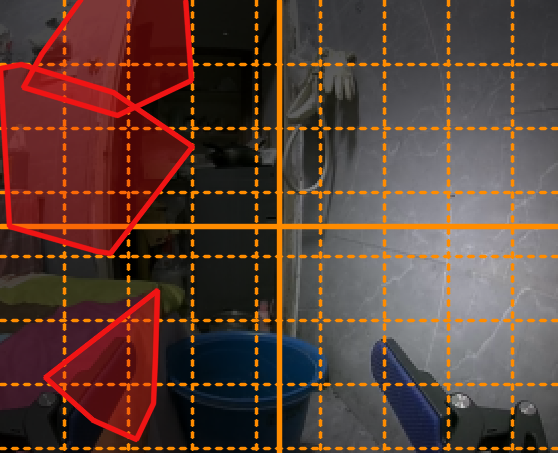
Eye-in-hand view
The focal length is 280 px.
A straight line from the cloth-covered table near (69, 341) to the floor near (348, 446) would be 78cm long.
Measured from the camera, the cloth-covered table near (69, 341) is 25cm away.
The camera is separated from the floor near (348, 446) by 61cm.
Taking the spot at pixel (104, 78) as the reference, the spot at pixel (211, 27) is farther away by 97cm.
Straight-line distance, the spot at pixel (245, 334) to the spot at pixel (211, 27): 222cm.
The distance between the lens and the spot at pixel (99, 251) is 84cm.
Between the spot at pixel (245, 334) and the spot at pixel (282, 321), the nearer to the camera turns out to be the spot at pixel (245, 334).
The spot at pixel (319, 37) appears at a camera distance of 102cm.
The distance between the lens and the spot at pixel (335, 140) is 97cm.
